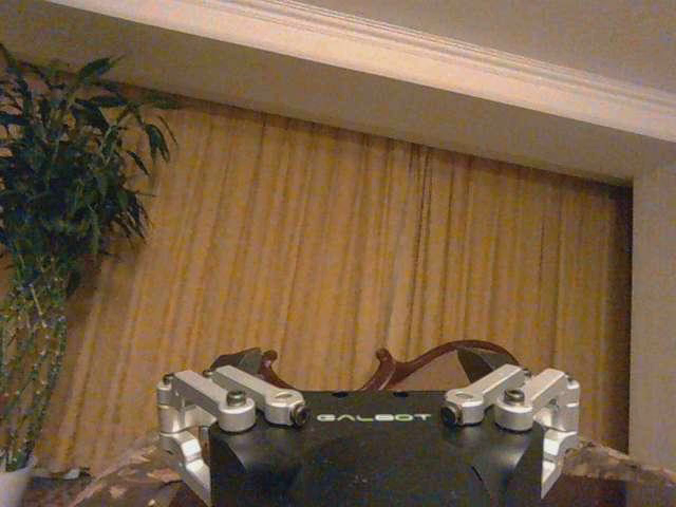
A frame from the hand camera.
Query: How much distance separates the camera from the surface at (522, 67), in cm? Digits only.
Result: 207.5
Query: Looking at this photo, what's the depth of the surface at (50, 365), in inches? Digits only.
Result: 70.6
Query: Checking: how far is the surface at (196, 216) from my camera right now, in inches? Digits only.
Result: 99.2
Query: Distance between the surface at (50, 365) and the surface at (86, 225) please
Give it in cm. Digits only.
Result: 63.3
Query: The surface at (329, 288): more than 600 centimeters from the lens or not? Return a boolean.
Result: False
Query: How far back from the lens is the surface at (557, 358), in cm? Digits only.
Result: 278.2
